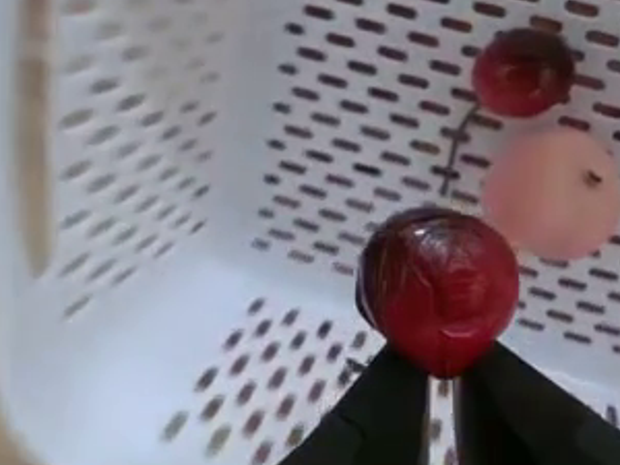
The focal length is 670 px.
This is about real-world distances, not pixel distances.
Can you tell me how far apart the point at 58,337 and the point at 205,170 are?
0.210 feet

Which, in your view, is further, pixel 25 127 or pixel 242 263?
pixel 242 263

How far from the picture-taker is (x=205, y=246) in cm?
20.7

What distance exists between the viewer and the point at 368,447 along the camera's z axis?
66mm

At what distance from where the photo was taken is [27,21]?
0.12 meters

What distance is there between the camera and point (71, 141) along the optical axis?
0.457 ft

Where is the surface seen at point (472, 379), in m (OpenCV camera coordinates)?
(0.021, 0.019, 0.085)

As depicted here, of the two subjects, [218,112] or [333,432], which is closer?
[333,432]

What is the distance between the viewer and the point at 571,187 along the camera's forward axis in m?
0.15

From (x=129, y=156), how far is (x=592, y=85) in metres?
0.12

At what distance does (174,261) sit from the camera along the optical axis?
0.636 ft

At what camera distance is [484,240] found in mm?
95

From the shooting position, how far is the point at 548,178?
15.1 cm

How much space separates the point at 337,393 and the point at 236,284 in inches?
1.97

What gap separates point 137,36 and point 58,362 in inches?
2.89

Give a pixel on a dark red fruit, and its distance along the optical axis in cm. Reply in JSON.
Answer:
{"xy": [437, 288], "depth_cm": 9.1}

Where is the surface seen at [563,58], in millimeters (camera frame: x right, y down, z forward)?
(60, -41, 152)

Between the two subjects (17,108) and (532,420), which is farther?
(17,108)
